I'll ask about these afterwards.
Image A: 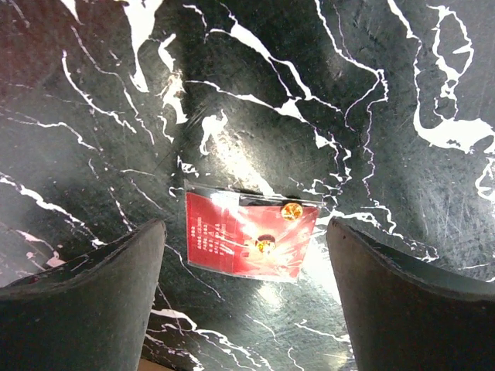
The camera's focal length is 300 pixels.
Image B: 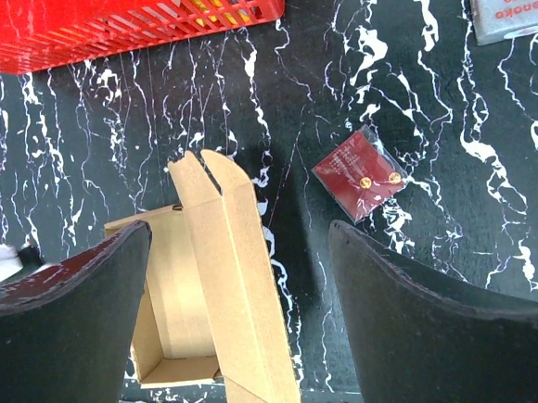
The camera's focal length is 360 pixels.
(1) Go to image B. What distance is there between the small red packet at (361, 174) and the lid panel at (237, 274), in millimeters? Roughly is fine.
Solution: Approximately 160 mm.
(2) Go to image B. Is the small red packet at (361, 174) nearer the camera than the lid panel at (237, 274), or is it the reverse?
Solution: The lid panel is closer.
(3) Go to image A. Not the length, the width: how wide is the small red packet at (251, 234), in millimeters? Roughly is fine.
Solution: roughly 70 mm
